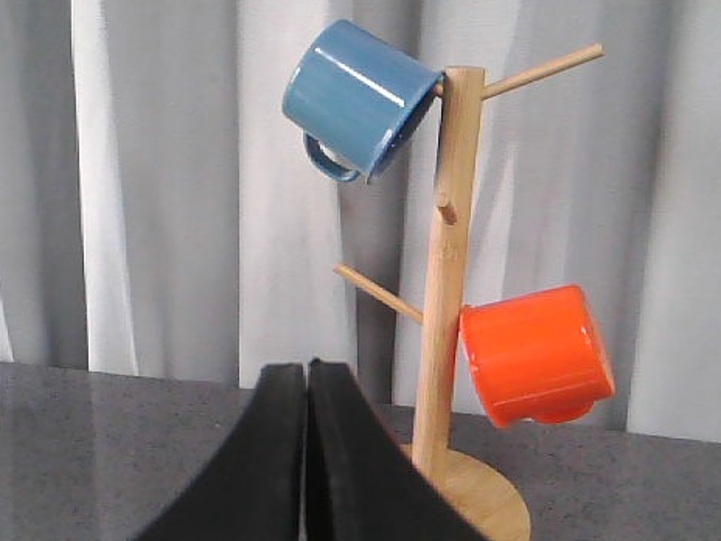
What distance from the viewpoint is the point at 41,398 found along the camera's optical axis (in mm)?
615

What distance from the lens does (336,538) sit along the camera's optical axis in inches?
2.80

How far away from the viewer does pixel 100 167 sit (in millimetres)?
588

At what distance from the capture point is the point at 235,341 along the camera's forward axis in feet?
2.20

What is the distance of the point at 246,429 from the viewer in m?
0.09

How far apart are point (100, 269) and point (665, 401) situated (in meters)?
0.46

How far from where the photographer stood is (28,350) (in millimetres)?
680

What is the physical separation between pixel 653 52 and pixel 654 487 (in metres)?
0.30

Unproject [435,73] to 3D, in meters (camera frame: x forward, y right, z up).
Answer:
(0.405, 0.040, 0.104)

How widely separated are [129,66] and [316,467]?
1.751 ft

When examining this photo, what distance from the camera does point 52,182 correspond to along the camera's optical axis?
2.112ft

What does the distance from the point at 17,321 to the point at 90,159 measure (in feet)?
0.58

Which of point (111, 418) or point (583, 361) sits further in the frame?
point (111, 418)

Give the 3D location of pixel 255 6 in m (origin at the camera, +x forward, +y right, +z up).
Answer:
(0.558, -0.078, 0.196)

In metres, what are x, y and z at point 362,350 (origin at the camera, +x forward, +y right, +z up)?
(0.655, 0.002, -0.068)

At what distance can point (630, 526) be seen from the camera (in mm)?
518

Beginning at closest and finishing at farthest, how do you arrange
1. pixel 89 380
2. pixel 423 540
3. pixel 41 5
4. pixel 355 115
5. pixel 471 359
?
1. pixel 423 540
2. pixel 355 115
3. pixel 471 359
4. pixel 41 5
5. pixel 89 380

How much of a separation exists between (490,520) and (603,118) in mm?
284

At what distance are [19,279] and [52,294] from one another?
3.5cm

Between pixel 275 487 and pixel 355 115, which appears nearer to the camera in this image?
pixel 275 487

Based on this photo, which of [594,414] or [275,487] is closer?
[275,487]

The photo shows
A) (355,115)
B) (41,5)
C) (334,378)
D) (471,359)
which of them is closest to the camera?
(334,378)

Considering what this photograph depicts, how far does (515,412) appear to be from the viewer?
44.3 centimetres
